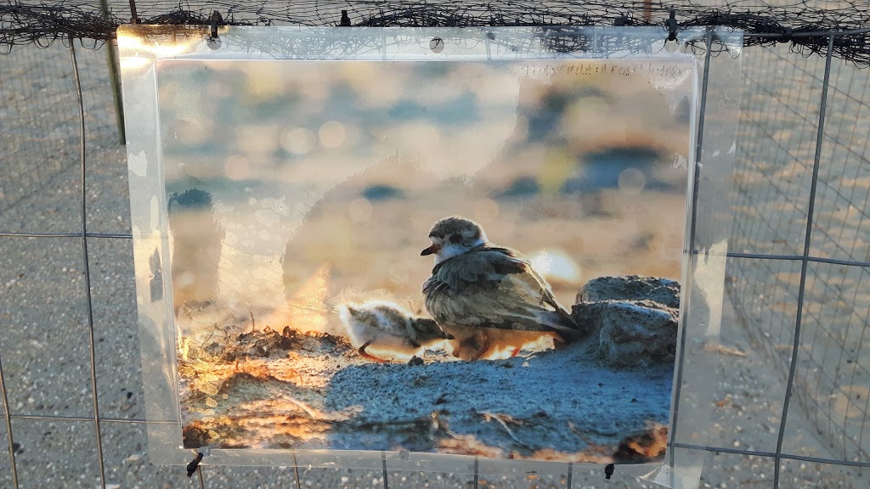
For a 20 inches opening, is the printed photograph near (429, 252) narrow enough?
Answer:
yes
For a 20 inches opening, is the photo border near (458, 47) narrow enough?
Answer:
yes
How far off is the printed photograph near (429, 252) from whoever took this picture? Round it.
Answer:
The picture puts the printed photograph near (429, 252) at a depth of 18 inches.
